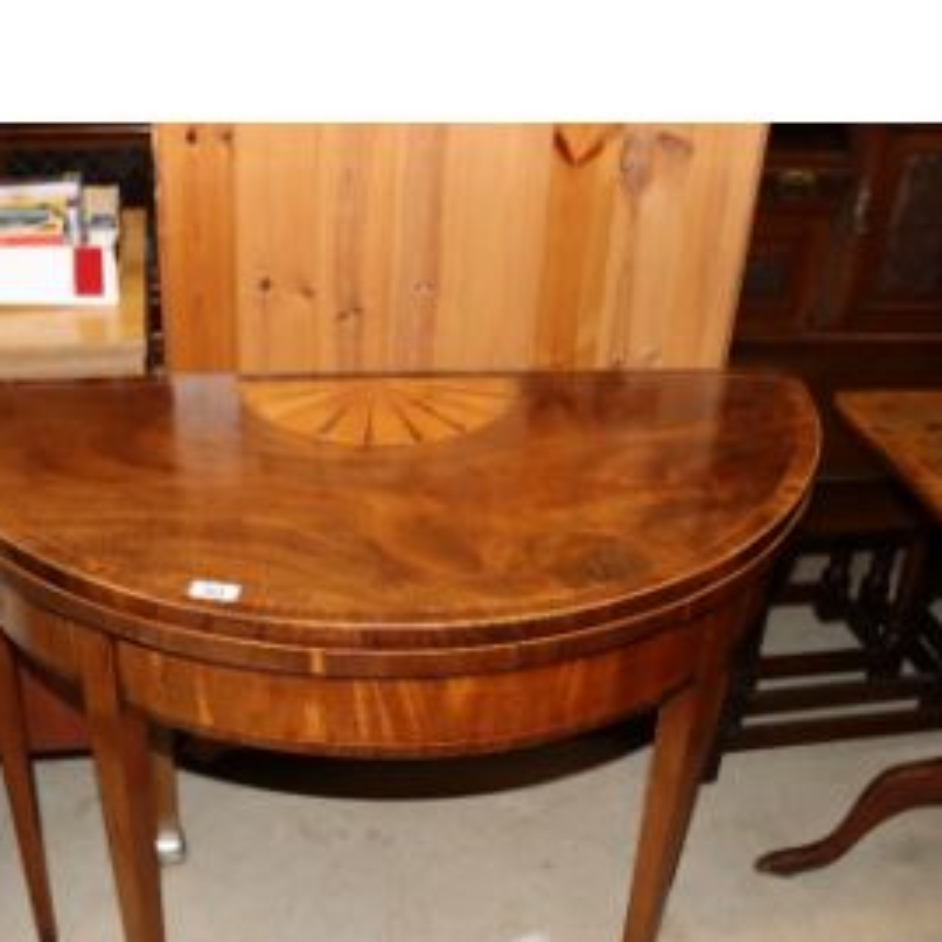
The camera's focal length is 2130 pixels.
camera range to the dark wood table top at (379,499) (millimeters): 2288
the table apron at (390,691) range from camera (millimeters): 2147
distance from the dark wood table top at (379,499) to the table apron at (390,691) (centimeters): 24.9
